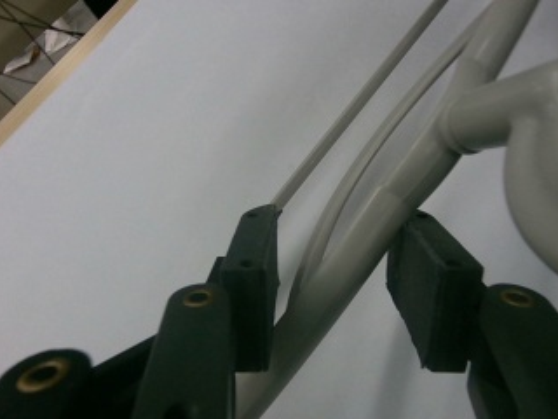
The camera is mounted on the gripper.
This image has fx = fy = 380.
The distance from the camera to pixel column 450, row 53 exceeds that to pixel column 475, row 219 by 5.8 cm.
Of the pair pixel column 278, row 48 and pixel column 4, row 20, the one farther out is pixel column 4, row 20.
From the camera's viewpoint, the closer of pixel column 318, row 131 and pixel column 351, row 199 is pixel column 351, row 199.
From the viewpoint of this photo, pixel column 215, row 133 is 28.0 cm away.
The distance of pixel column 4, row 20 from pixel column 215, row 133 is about 153.0 cm.
